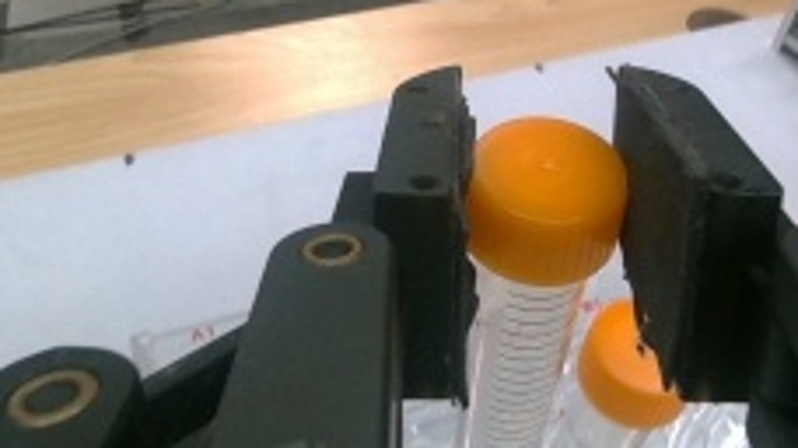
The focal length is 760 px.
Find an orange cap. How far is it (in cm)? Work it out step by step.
Location: (628, 397)
Edge pixels: (594, 324), (649, 430)
Size in pixels = √((649 − 594)² + (430 − 324)²) = 119 px
True size ≈ 2.1 cm
Depth = focal length × true size / size in pixels = 760 × 2.1 / 119 = 13.4 cm
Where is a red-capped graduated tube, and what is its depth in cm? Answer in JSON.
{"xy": [547, 194], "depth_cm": 9.1}
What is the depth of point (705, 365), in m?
0.082
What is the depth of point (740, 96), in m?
0.391
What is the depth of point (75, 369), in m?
0.060
